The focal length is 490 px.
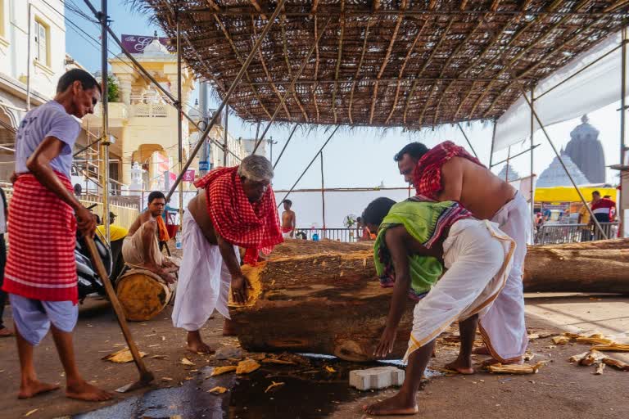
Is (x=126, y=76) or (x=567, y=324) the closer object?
(x=567, y=324)

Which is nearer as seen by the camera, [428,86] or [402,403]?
[402,403]

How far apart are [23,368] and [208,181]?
158 cm

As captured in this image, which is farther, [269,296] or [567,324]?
[567,324]

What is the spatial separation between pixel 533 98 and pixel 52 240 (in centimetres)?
722

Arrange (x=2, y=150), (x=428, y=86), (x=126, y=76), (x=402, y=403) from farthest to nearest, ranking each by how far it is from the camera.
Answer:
(x=126, y=76), (x=2, y=150), (x=428, y=86), (x=402, y=403)

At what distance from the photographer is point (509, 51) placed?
6.36 meters

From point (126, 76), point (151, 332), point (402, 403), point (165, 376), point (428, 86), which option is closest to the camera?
point (402, 403)

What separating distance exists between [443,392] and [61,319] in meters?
2.06

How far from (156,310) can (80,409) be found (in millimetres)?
2521

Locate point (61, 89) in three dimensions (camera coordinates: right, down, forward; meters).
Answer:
(-1.39, -0.66, 2.70)

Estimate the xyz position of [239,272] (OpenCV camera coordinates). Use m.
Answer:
(-0.49, 0.41, 3.21)

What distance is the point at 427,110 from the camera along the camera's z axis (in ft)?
28.7

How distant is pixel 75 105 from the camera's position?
8.87 feet

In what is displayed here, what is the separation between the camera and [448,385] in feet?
9.08

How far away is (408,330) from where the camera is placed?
10.3ft

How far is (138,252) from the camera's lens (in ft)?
16.7

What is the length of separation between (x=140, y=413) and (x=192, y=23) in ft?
13.9

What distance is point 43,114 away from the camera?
101 inches

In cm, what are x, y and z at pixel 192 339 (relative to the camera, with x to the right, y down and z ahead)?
(-89, 95, 359)

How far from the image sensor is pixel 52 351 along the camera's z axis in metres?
3.68

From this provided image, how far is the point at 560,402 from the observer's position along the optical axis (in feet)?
8.14

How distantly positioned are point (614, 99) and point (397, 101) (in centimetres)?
310
